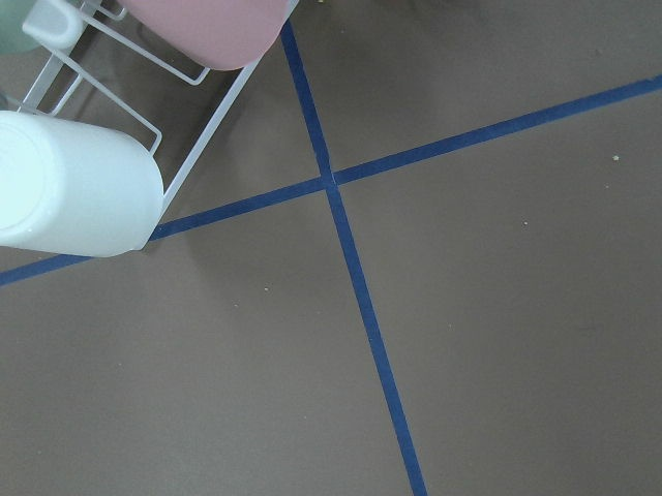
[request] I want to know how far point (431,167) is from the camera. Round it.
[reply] 35 cm
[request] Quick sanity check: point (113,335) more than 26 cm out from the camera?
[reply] Yes
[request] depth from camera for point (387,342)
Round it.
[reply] 35 cm
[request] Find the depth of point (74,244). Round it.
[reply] 23 cm
